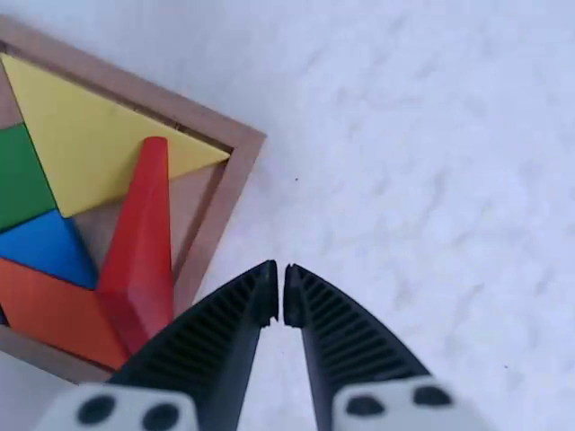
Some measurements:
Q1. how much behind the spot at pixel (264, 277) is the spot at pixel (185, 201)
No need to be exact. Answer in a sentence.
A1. It's 3 centimetres farther away.

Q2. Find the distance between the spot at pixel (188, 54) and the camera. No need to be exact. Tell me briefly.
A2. About 16 centimetres.

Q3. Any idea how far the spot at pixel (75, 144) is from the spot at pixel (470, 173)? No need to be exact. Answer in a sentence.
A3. The distance is about 15 centimetres.

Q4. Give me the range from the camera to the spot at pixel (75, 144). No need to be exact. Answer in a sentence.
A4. That's 15 centimetres.

